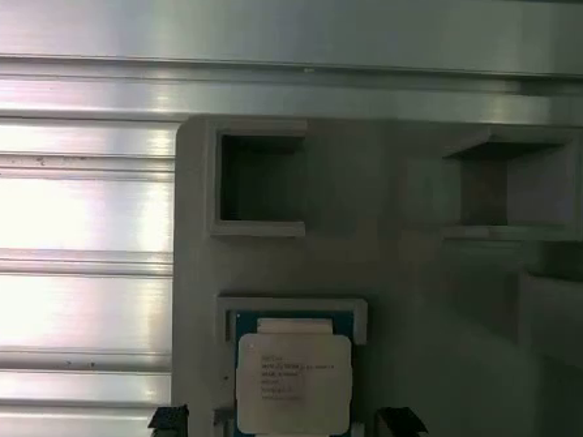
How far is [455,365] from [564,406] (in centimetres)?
4.9

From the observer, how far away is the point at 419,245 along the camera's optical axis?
0.21 meters

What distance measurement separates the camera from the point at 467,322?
215 mm

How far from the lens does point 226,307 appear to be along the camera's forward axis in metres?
0.19

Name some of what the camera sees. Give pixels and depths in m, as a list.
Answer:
- cpu (291, 382): 0.192 m
- grey tray (448, 285): 0.214 m

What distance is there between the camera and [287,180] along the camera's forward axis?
20.7 centimetres

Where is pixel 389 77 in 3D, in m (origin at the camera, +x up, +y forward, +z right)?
(0.059, 0.219, 0.040)

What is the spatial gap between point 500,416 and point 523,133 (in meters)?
0.12

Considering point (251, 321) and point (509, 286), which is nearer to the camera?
point (251, 321)

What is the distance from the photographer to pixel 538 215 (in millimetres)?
195

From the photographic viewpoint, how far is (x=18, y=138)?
0.666 feet

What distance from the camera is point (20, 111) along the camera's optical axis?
0.20m

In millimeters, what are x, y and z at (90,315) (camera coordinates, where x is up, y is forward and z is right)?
(-40, 206, -83)

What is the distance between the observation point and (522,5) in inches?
8.82

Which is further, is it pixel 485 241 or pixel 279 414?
pixel 485 241

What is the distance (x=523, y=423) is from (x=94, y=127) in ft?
0.70

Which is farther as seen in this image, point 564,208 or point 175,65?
point 175,65

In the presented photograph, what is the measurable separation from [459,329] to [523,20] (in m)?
0.13
